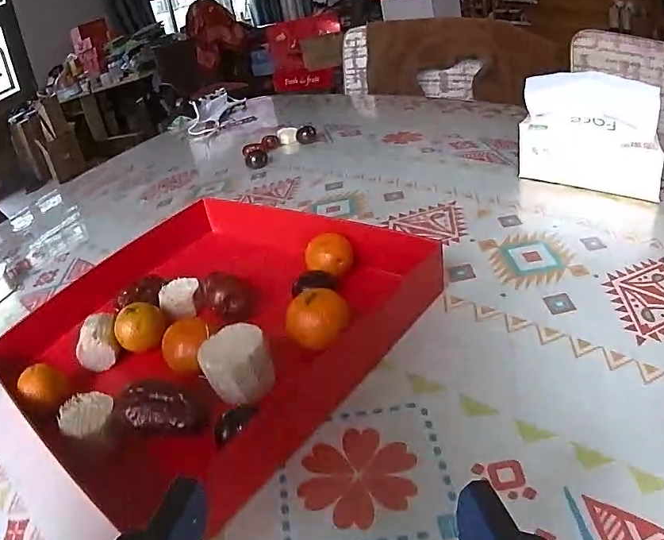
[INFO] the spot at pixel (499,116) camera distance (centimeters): 64
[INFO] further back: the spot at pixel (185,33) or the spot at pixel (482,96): spot at pixel (185,33)
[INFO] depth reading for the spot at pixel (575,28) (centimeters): 292
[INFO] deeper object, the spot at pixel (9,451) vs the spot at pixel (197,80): spot at pixel (197,80)
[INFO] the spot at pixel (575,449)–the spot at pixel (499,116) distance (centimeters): 56
